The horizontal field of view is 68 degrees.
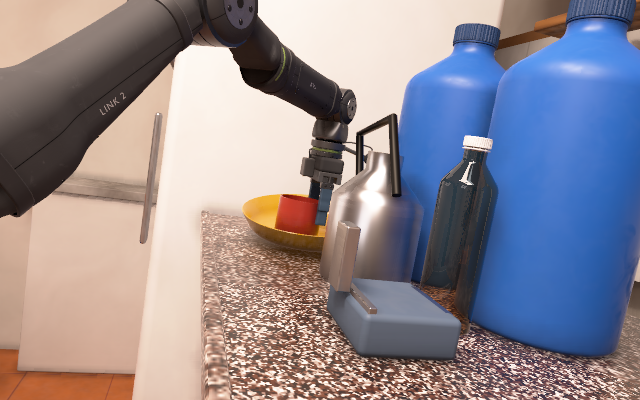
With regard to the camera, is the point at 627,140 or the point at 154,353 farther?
the point at 154,353

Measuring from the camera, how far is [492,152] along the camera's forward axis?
0.681 m

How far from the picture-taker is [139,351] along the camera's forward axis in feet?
4.027

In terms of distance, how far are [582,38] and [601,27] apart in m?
0.032

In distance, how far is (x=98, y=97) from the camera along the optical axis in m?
0.436

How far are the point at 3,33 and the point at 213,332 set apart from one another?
6.713 feet

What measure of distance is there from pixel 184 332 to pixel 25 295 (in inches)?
43.40

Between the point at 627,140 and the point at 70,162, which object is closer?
the point at 70,162

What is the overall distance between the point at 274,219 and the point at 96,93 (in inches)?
26.71

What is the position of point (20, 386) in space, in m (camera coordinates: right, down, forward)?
(-1.190, 0.741, 1.877)

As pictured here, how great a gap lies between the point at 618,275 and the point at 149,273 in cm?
101.6

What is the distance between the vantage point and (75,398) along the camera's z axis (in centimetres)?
185.9

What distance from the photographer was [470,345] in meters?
0.596

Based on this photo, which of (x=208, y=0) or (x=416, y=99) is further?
(x=416, y=99)

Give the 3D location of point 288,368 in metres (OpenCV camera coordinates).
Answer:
(-0.030, 0.163, 0.457)

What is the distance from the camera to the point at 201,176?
1.184 m

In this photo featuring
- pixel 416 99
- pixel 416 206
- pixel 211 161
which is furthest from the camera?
pixel 211 161

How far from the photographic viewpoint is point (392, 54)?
125.6 centimetres

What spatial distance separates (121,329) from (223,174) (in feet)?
4.014

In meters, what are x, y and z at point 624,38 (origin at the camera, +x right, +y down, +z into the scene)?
(0.410, -0.218, 0.636)

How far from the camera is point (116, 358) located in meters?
2.062

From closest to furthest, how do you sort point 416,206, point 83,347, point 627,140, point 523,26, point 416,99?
point 627,140 → point 416,206 → point 416,99 → point 523,26 → point 83,347

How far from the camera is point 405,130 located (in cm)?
87.9
